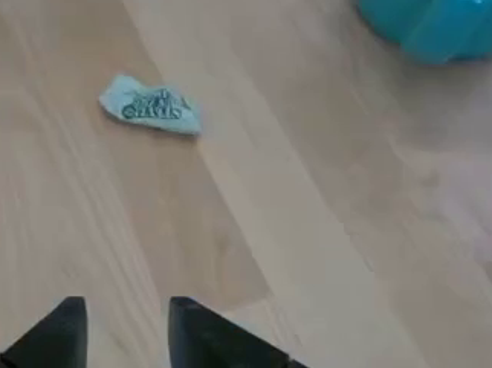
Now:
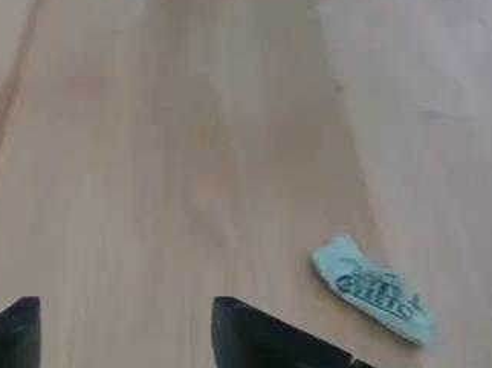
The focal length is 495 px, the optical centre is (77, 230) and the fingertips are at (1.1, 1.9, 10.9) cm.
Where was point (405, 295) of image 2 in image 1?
[174, 100]
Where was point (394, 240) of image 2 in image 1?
[164, 61]
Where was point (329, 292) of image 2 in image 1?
[118, 123]
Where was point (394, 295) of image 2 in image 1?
[166, 102]
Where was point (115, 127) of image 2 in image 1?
out of view
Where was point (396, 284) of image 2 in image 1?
[166, 95]
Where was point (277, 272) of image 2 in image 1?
[76, 124]
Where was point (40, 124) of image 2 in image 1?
out of view
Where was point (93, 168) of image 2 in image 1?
out of view
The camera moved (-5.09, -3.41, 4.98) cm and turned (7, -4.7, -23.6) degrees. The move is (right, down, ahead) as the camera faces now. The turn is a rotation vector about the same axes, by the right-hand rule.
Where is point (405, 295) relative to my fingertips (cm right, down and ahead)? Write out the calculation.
In image 1: (174, 100)
Lens distortion: small
Without the rotation = (174, 100) rotated by (-7, 4.7, 23.6) degrees = (246, 217)
Parallax in x = 246 - 405 = -159 px
Pixels from centre = 246 - 77 = 169 px
Depth = (focal length × move right - pixels from centre × move ahead) / parallax = (495 × (-5.09) - 169 × 4.98) / (-159) = (-2519.55 - 841.62) / (-159) = -3361.17 / (-159) = 21.1 cm
Right of the camera = (x - centre x) × depth / focal length = (405 - 77) × 21.1 / 495 = 14.0 cm
Down from the camera = (y - centre y) × depth / focal length = (295 - 230) × 21.1 / 495 = 2.8 cm
From the fingertips = (right, down, depth) - fingertips = (14.0, 2.8, 21.1) - (1.1, 1.9, 10.9) = (12.9, 0.9, 10.2) cm
Between the fingers? no
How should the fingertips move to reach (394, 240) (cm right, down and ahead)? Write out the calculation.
In image 1: (164, 61)
Lens distortion: small
Without the rotation = (164, 61) rotated by (-7, 4.7, 23.6) degrees = (251, 178)
Parallax in x = 251 - 394 = -143 px
Pixels from centre = 251 - 77 = 174 px
Depth = (focal length × move right - pixels from centre × move ahead) / parallax = (495 × (-5.09) - 174 × 4.98) / (-143) = (-2519.55 - 866.52) / (-143) = -3386.07 / (-143) = 23.7 cm
Right of the camera ≈ 15.4 cm
Down from the camera ≈ 0.5 cm
From the fingertips = (right, down, depth) - fingertips = (15.4, 0.5, 23.7) - (1.1, 1.9, 10.9) = (14.3, -1.4, 12.8) cm
Between the fingers? no
